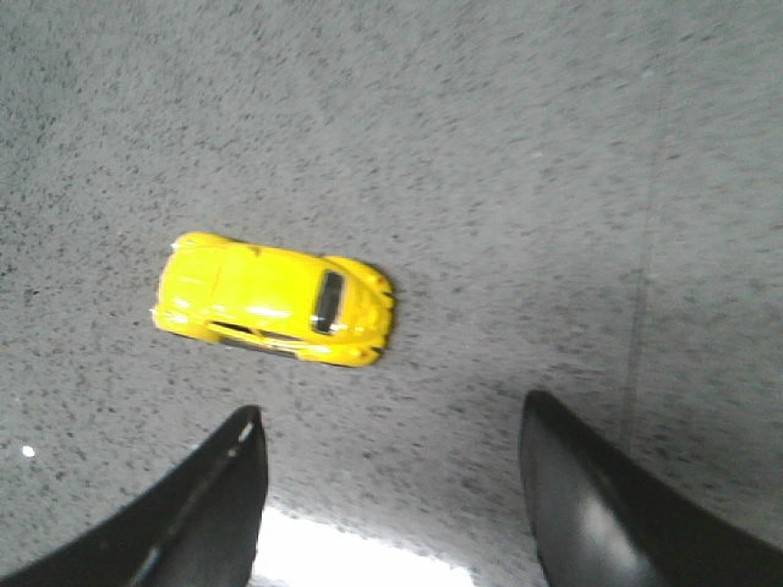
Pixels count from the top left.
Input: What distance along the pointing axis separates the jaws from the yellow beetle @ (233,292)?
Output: Something like 133 mm.
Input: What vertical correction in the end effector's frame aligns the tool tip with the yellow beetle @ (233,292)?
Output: It's 22 mm down in the gripper's frame.
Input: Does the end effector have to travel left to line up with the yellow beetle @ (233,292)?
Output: Yes
